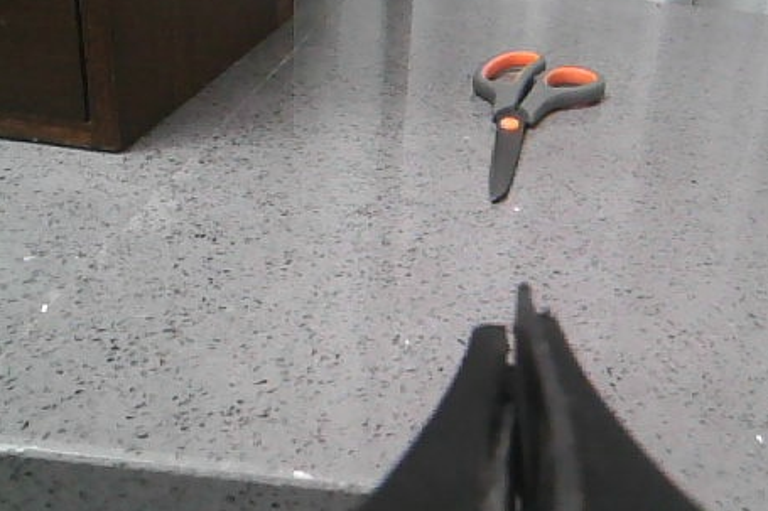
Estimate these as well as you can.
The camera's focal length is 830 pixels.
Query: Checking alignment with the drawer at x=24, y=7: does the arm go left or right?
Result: left
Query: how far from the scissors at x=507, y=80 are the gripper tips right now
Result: 417 mm
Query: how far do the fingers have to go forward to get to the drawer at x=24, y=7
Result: 241 mm
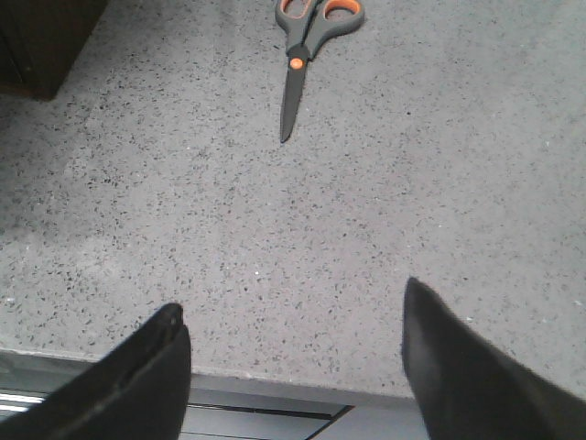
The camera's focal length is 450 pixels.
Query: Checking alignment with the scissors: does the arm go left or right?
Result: right
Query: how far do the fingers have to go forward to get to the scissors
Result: 333 mm
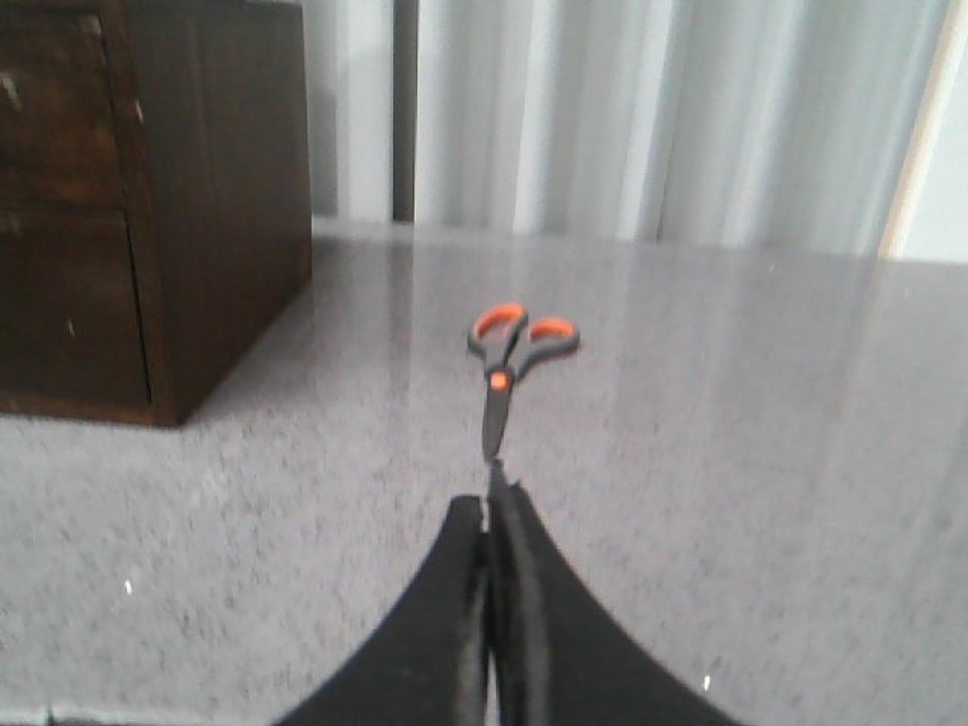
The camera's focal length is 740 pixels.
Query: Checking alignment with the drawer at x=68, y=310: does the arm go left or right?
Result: left
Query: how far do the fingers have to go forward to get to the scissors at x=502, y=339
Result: 389 mm
